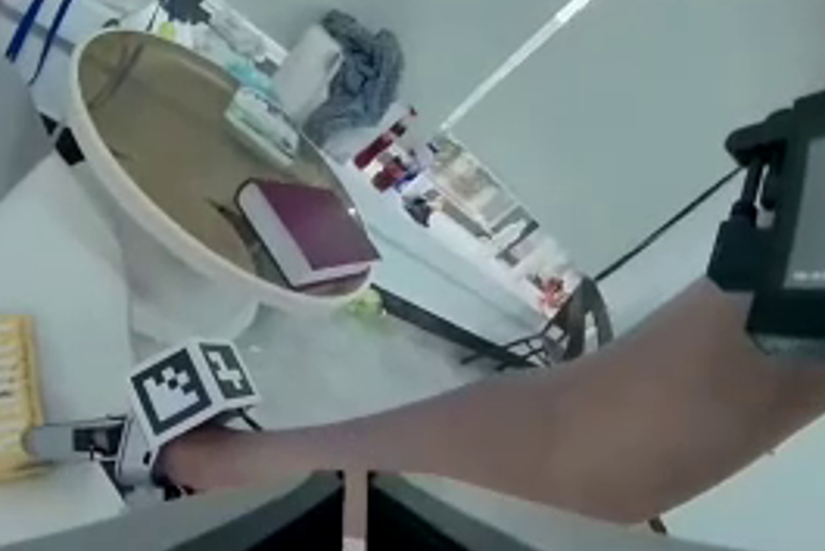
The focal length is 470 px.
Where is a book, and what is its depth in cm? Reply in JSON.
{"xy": [312, 238], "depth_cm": 63.8}
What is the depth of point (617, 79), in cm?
153.8
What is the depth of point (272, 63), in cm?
112.8
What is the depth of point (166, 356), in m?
0.34
